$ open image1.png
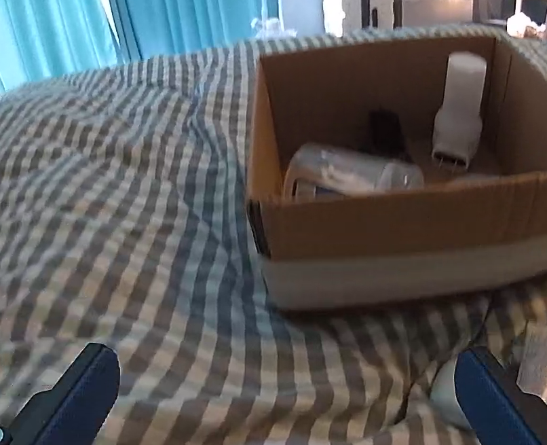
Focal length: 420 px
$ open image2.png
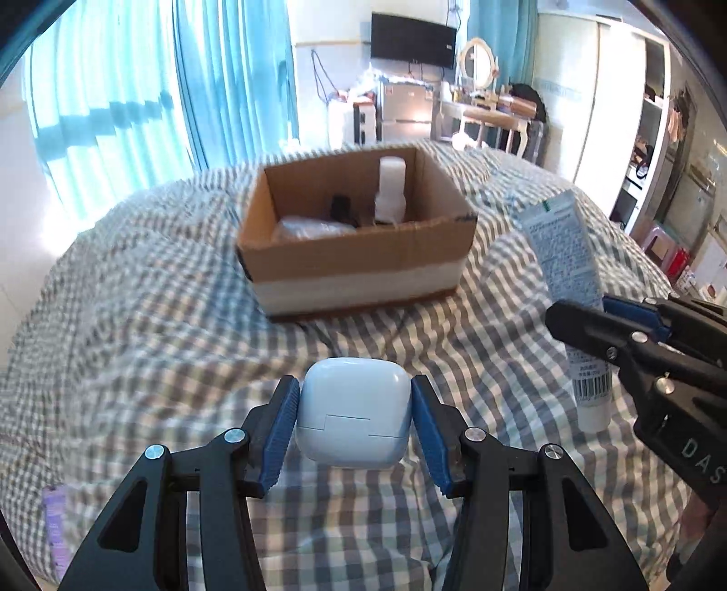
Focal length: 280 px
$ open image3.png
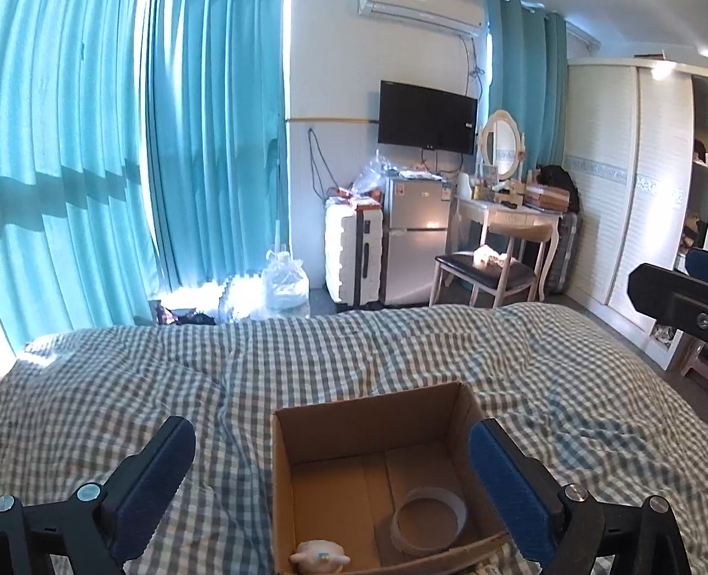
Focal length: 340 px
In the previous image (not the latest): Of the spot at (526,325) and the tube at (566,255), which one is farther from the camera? The spot at (526,325) sits farther back.
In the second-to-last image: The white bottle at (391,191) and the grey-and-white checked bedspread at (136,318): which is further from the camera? It would be the white bottle.
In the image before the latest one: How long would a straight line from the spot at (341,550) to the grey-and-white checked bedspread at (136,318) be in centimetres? I'd say 25.0 centimetres.
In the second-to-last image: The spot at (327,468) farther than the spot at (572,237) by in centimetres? About 6.3 centimetres.
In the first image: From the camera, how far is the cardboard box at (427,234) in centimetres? The depth is 20.7 centimetres.
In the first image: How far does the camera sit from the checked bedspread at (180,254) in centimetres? 29.2 centimetres from the camera.
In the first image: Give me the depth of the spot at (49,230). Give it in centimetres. I'd say 25.1 centimetres.
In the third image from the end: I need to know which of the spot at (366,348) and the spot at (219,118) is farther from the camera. I think the spot at (219,118).
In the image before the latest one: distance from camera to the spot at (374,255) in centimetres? I'd estimate 24.1 centimetres.
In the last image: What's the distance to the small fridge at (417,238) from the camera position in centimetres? 205.8 centimetres.
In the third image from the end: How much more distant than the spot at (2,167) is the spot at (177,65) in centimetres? The spot at (177,65) is farther by 24.9 centimetres.
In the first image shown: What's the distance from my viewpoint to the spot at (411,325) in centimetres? It's 25.5 centimetres away.
